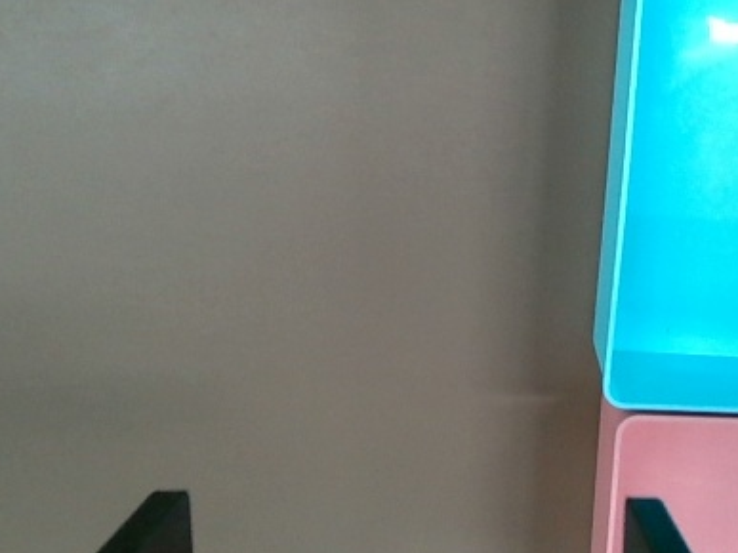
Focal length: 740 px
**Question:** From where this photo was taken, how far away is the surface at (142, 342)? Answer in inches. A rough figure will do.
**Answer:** Around 25 in.

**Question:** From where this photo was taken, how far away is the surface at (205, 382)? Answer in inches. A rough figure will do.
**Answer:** Around 25 in.

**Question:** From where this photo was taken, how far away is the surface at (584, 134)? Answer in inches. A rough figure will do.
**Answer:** Around 21 in.

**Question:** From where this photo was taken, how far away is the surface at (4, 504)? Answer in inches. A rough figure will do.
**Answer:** Around 26 in.

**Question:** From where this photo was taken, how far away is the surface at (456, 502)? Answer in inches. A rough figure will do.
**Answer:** Around 24 in.

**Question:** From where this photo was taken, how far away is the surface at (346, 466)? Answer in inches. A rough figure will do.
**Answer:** Around 24 in.

